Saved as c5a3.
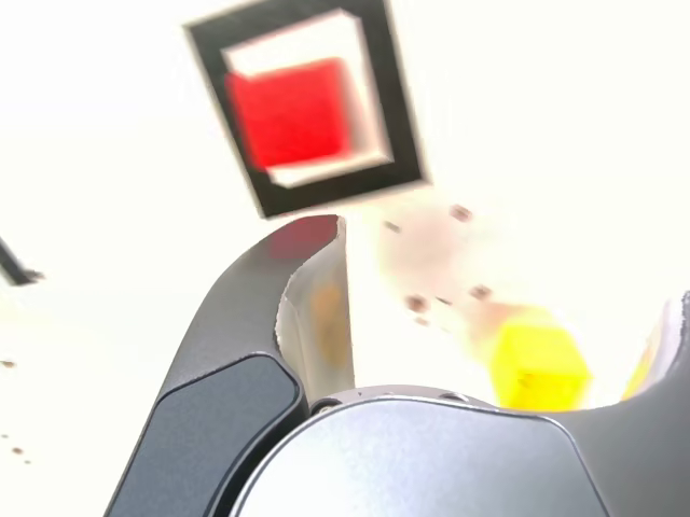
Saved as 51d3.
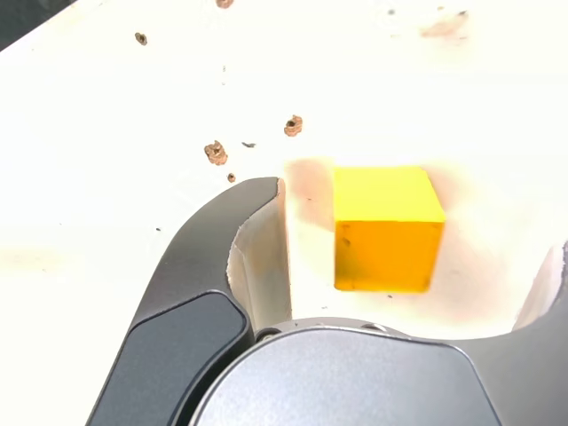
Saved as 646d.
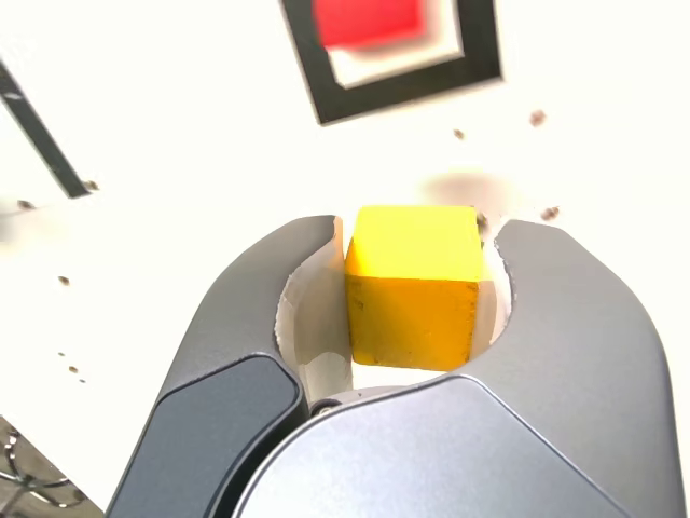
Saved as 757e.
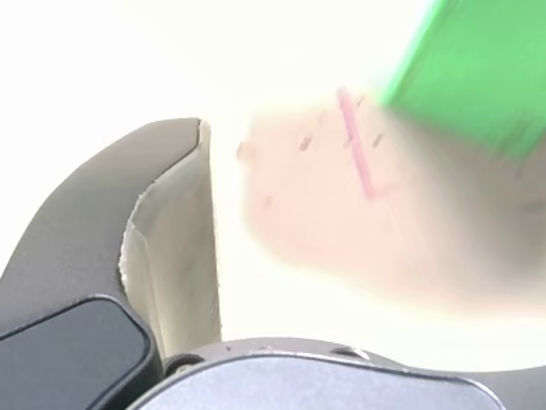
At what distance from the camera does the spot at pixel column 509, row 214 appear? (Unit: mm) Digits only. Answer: 200
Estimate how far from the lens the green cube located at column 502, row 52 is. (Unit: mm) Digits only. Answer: 136
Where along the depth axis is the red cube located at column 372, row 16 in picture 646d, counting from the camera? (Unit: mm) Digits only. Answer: 165
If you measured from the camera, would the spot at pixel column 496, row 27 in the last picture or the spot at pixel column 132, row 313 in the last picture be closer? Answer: spot at pixel column 132, row 313 in the last picture
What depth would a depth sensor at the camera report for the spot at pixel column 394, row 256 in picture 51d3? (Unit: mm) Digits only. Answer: 136
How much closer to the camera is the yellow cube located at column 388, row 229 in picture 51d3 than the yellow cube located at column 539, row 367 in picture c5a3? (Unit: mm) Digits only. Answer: 106
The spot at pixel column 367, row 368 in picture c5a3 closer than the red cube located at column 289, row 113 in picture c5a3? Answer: No
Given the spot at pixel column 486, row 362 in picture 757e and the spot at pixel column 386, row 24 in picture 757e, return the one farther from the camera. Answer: spot at pixel column 486, row 362 in picture 757e
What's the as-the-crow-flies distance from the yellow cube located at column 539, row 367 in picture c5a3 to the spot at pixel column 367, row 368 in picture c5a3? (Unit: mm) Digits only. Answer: 113
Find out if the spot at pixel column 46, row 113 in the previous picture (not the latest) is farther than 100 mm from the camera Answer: Yes
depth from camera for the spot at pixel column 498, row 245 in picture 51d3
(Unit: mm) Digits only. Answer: 176
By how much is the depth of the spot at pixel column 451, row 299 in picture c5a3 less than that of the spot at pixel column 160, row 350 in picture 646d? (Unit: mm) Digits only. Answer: 104
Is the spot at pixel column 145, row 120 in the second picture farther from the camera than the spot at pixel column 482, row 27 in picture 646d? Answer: No
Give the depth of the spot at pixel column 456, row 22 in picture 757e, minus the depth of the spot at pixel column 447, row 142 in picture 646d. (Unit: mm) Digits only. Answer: -92
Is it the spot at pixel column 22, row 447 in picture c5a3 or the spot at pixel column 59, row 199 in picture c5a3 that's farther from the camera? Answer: spot at pixel column 22, row 447 in picture c5a3
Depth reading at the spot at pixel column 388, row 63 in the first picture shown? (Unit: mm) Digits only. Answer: 199
